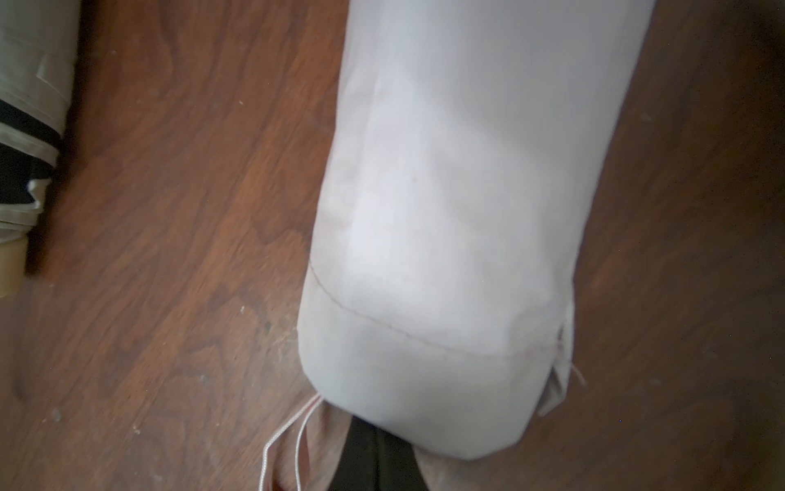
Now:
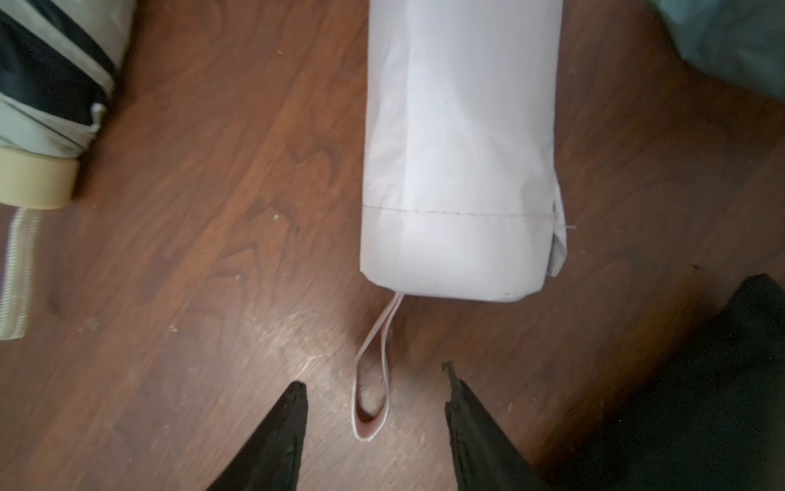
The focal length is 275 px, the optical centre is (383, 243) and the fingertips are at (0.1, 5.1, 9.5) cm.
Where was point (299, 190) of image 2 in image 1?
[268, 278]
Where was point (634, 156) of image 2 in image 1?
[745, 245]
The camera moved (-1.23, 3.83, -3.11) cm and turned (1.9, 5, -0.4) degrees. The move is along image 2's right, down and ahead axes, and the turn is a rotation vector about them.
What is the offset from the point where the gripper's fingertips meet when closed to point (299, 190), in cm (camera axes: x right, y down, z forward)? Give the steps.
Match in image 1: (268, 278)
Lens distortion: small
With the camera's turn undone = (268, 278) rotated by (-1.9, -5, 0.4) degrees = (238, 288)
Shift in y = 288 - 190 = 98 px
Pixels from centre = 288 - 243 = 45 px
Depth = (focal length * move down - pixels from centre * move ahead) / shift = (275 * 3.83 - 45 * (-3.11)) / 98 = (1053.25 - (-139.95)) / 98 = 1193.2 / 98 = 12.2 cm
Right of the camera = (x - centre x) * depth / focal length = (299 - 383) * 12.2 / 275 = -3.7 cm
Down from the camera = (y - centre y) * depth / focal length = (190 - 243) * 12.2 / 275 = -2.4 cm
Offset = (right, down, depth) - fingertips = (-3.7, -2.4, 12.2) - (0.1, 5.1, 9.5) = (-3.8, -7.5, 2.7) cm
Would the fingertips close on that exact spot? no
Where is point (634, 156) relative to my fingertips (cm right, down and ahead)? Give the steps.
Match in image 1: (745, 245)
Lens distortion: small
With the camera's turn undone = (745, 245) rotated by (-1.9, -5, 0.4) degrees = (686, 256)
Shift in y = 256 - 156 = 100 px
Pixels from centre = 256 - 243 = 13 px
Depth = (focal length * move down - pixels from centre * move ahead) / shift = (275 * 3.83 - 13 * (-3.11)) / 100 = (1053.25 - (-40.43)) / 100 = 1093.68 / 100 = 10.9 cm
Right of the camera ≈ 10.0 cm
Down from the camera ≈ -3.2 cm
Offset = (right, down, depth) - fingertips = (10.0, -3.2, 10.9) - (0.1, 5.1, 9.5) = (9.9, -8.3, 1.4) cm
Would the fingertips close on that exact spot? no
